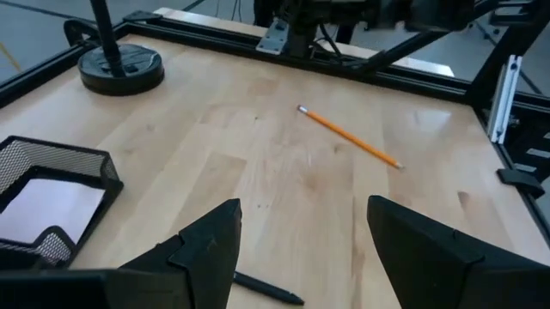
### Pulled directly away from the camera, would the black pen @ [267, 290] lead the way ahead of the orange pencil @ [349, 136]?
no

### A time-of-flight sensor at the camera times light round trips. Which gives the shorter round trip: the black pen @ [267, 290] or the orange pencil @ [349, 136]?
the black pen

